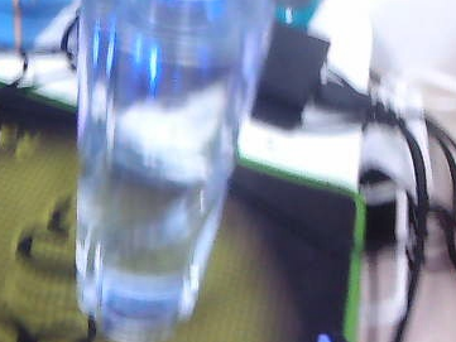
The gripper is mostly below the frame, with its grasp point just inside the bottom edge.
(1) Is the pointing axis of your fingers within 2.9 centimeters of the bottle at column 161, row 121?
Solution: Yep
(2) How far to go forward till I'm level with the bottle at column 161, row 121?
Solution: 3.0 inches
